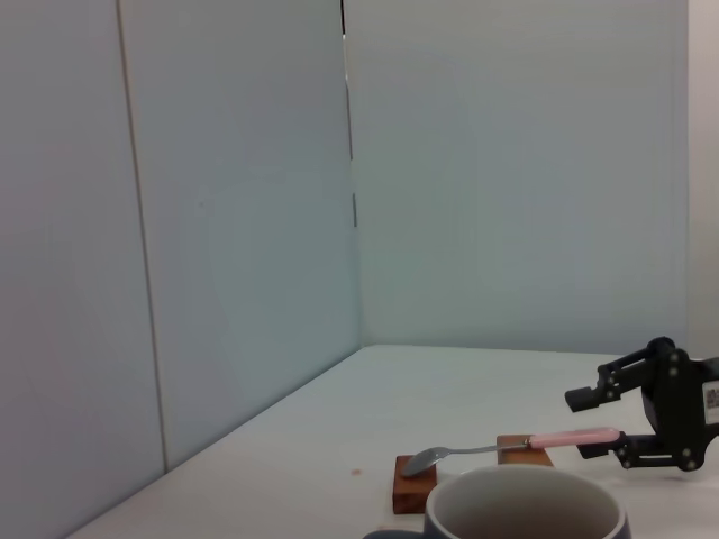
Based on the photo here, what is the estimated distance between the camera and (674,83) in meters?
0.853

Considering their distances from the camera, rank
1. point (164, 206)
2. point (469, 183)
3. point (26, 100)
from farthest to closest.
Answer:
1. point (469, 183)
2. point (164, 206)
3. point (26, 100)

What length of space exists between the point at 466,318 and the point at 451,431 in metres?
0.357

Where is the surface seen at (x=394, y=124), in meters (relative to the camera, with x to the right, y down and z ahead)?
(0.063, -0.220, 1.013)

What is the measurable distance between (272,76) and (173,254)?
0.289 m

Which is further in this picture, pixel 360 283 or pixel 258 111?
pixel 360 283

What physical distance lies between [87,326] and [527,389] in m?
0.480

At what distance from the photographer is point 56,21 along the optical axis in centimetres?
51.7

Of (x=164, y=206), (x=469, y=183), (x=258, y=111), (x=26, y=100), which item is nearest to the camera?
(x=26, y=100)

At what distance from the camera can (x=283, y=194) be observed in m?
0.838

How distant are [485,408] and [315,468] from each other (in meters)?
0.215

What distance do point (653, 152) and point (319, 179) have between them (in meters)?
0.430

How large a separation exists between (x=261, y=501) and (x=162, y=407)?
134mm

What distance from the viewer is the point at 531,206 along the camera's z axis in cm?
94.7

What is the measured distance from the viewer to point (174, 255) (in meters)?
0.639

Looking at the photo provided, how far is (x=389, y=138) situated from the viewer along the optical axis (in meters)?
1.020

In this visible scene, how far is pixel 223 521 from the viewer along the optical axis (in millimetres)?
527

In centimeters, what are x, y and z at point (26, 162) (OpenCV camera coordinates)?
(-23.1, -7.8, 49.0)

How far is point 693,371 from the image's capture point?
0.510 metres

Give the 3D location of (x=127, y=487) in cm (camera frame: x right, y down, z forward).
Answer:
(-18.8, 18.1, 57.9)

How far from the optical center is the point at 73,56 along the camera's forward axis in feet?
1.745

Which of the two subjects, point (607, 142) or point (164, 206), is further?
point (607, 142)
